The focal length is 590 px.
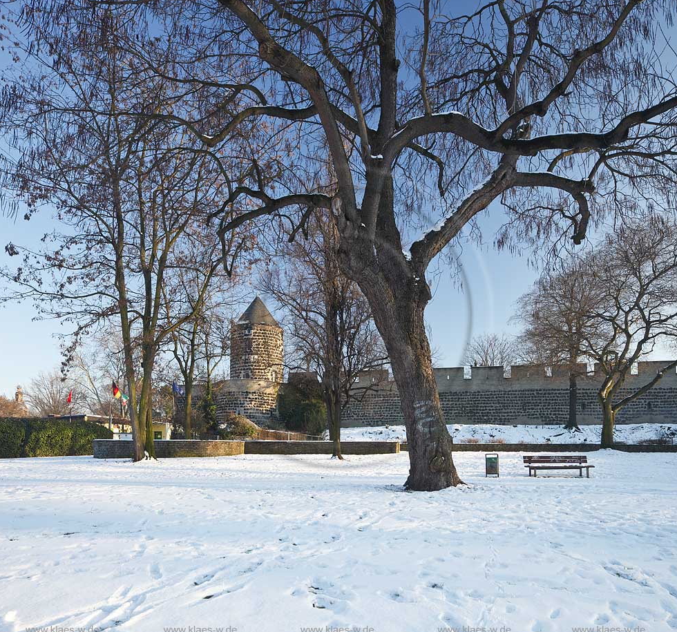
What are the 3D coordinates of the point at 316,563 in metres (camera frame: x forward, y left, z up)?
(3.67, 0.14, -1.55)

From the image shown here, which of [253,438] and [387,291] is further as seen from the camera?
[253,438]

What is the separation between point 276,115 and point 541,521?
598cm

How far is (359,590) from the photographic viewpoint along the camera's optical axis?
3082 mm

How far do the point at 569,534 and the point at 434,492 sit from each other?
116 inches

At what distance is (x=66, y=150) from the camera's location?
21.0 feet

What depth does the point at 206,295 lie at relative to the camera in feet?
61.8

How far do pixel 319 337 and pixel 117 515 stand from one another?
1132 centimetres

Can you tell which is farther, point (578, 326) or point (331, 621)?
point (578, 326)

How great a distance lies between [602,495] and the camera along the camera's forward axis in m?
7.61

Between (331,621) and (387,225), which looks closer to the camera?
(331,621)

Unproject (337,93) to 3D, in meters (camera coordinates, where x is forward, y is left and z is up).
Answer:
(8.06, 0.01, 3.03)

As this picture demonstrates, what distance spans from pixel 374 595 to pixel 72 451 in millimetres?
20627

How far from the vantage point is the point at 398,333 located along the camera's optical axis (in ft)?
25.3

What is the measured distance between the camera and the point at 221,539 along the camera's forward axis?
4.41m

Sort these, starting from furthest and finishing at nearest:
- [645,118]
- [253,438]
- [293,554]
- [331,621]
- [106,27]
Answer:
[253,438] → [645,118] → [106,27] → [293,554] → [331,621]

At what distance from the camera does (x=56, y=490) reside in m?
7.83

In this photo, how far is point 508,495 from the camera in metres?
7.56

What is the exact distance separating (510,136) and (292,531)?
687 cm

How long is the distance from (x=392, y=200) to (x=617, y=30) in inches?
130

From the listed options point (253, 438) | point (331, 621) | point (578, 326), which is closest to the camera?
point (331, 621)

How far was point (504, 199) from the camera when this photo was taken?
9.39 metres

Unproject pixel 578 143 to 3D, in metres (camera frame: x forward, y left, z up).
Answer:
(7.11, -2.89, 2.08)
